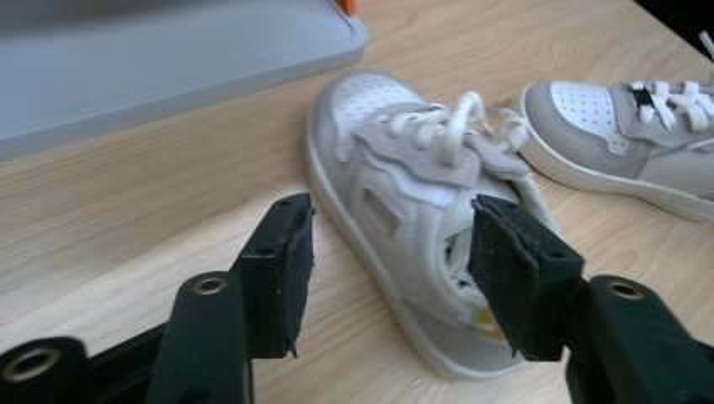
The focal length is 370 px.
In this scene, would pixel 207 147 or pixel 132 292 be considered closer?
pixel 132 292

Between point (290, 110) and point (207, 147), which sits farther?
point (290, 110)

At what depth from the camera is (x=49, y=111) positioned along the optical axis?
0.561 feet

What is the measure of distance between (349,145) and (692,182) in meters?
0.211

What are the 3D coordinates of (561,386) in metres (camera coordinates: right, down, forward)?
(0.095, 0.086, 0.169)

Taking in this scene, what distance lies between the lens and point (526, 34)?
31.4cm

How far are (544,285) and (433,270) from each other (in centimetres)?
5.3

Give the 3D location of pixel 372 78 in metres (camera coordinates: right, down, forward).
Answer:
(0.008, -0.064, 0.187)

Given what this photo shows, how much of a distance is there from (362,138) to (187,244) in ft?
0.300

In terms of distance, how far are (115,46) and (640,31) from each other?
0.460 meters

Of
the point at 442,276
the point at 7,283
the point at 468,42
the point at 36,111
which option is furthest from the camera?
the point at 468,42

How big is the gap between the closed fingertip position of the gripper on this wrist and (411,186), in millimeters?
27

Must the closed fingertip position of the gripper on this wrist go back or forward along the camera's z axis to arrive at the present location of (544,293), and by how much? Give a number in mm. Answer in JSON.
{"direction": "back", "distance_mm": 42}

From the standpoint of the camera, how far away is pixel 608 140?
0.207m

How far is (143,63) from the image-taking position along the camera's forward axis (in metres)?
0.196

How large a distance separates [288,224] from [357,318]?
0.092 meters

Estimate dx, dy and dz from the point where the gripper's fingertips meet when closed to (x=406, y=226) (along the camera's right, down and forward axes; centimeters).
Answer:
(0.8, 0.1, 1.8)

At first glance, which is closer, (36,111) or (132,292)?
(132,292)

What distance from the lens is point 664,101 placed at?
20.3cm

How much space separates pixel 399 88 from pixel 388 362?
131 millimetres

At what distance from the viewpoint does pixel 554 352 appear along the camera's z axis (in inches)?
2.96

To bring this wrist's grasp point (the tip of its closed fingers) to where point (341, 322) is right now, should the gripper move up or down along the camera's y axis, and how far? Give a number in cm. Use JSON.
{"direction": "down", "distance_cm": 4.6}

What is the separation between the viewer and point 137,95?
185mm

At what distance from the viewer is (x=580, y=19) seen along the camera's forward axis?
0.351 meters

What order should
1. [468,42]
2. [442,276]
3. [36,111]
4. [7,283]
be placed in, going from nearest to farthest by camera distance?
[442,276], [7,283], [36,111], [468,42]

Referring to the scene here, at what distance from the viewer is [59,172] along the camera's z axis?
6.56 inches

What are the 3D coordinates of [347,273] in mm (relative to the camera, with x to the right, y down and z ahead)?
(-5, 34, 173)
